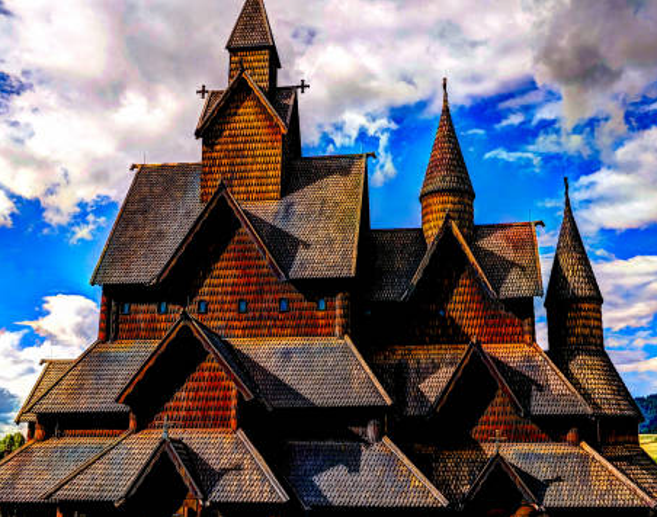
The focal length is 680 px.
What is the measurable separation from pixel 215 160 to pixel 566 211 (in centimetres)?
1317

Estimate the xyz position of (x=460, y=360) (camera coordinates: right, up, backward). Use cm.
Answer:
(410, -319, -2102)

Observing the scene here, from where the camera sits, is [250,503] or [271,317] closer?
[250,503]

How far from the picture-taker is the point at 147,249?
24189 millimetres

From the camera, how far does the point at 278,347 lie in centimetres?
2170

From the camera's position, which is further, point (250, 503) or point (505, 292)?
point (505, 292)

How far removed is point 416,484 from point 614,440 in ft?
24.7

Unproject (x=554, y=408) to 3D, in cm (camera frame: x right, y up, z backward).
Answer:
(678, -451, -2006)

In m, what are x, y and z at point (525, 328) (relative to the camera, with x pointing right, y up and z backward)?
(6.54, -2.34, -22.32)

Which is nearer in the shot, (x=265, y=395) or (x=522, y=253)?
(x=265, y=395)

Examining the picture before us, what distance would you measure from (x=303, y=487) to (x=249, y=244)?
8247 millimetres

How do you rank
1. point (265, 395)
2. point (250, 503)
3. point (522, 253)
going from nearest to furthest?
1. point (250, 503)
2. point (265, 395)
3. point (522, 253)

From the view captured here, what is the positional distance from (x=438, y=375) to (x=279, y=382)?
16.6 ft

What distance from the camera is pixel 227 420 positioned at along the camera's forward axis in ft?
61.8

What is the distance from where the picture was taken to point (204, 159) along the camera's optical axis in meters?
25.6

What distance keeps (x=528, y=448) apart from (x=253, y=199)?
12.7 m

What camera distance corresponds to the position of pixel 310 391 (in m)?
20.0

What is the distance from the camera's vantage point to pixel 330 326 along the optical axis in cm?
2197

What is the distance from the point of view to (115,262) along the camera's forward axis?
941 inches

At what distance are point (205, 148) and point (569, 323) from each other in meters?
14.5

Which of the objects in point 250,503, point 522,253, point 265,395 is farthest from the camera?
point 522,253

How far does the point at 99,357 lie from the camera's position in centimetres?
2241

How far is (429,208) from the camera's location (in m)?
25.6
